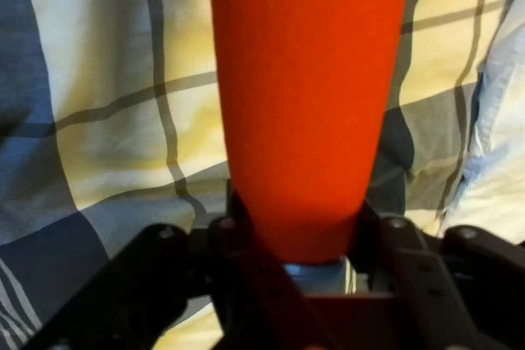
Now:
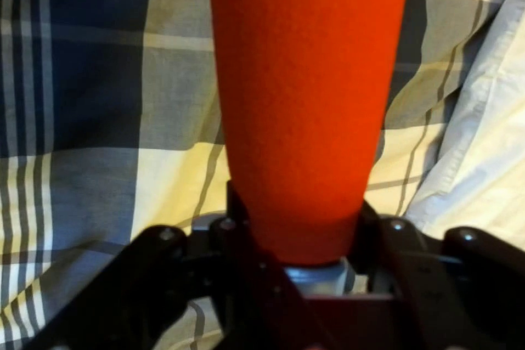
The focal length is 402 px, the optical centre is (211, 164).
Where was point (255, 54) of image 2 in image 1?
moved
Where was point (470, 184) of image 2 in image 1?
out of view
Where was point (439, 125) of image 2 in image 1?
out of view
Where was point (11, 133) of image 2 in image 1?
out of view
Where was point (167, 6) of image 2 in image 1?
out of view
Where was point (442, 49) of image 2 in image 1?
out of view
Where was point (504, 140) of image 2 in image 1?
out of view
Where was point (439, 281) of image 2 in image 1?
on the gripper
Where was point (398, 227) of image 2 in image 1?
on the gripper
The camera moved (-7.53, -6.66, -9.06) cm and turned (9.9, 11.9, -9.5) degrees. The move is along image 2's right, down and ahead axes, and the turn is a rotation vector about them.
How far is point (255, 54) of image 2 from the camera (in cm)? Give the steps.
Match in image 1: it moved, so can't triangulate
Depth ≈ 10.9 cm
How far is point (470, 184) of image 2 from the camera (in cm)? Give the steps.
Match in image 1: out of view, so can't triangulate
Depth ≈ 51.4 cm
